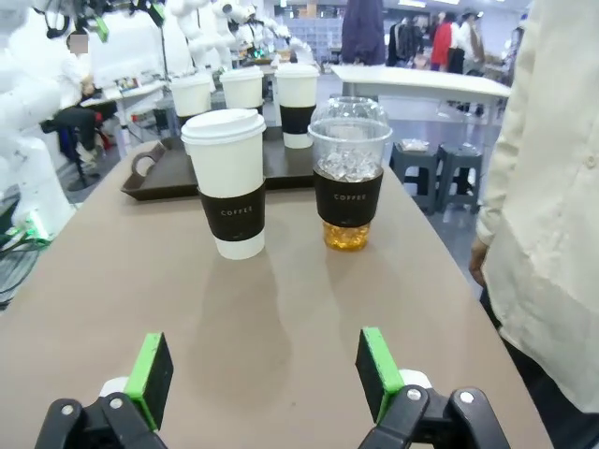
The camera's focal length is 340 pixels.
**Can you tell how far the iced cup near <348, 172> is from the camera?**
about 350mm

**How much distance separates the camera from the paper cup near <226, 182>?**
about 341mm

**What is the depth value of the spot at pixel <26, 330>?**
about 298mm

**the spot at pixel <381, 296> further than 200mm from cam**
yes

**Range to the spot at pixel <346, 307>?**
about 336mm

